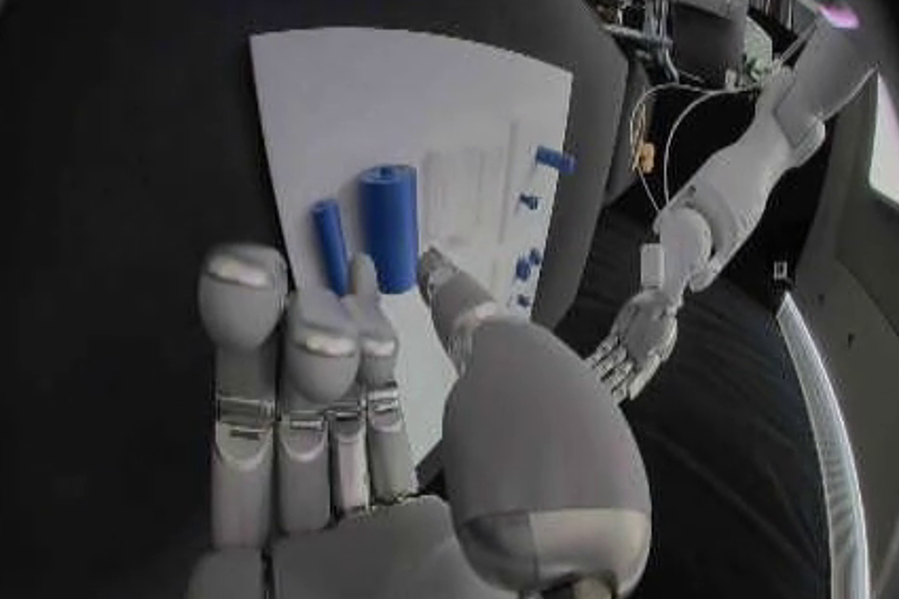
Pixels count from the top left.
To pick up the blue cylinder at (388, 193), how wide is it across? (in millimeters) Something like 32 mm.
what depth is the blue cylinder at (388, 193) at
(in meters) 0.148 m, roughly.
